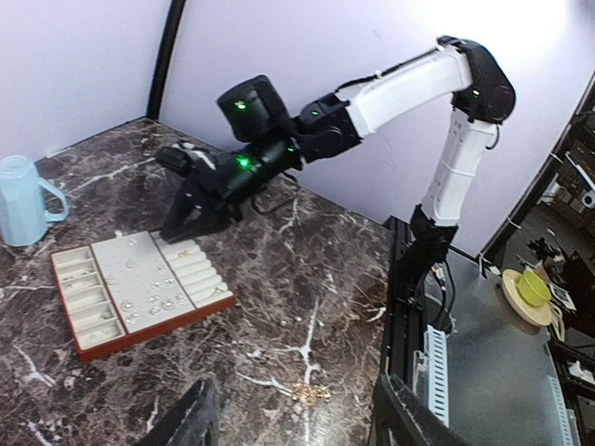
Pick the nearer of point (103, 48) and point (55, 221).
Answer: Looks like point (55, 221).
Which lies at the greater depth: point (205, 395) or point (400, 79)?
Answer: I think point (400, 79).
In three-dimensional space, how far apart are point (55, 221) and point (103, 48)? A rough figure will do.
Answer: My estimate is 40 centimetres.
Judging from the image, how far is point (400, 79) from point (25, 281)? A rough figure will do.
Answer: Looks like 54 centimetres.
Determine whether point (25, 281) is positioned at a distance of less than 60 centimetres from the camera.
Answer: Yep
what is distance of point (364, 105) to the camera
A rough figure will do.
Answer: I'd estimate 36 centimetres.
Guess how far point (242, 92) is from the lens. A rough figure will do.
Answer: 34 centimetres or so.
